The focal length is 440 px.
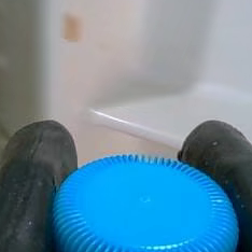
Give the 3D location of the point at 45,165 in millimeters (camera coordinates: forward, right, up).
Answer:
(77, -14, -7)

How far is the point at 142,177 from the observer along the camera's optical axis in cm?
7.6

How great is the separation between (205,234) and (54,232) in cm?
2.3

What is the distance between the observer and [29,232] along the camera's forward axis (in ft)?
0.205

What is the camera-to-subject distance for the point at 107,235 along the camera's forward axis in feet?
0.211

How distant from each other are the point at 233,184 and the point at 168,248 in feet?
0.063

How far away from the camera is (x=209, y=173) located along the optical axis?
0.279 ft

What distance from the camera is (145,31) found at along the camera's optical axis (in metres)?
0.307

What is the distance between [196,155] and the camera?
93mm

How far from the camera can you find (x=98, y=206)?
0.070 metres

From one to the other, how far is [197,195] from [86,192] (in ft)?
0.060

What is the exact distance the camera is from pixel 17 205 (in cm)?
6.6

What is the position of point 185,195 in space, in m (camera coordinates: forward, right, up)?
(0.072, 0.010, -0.011)
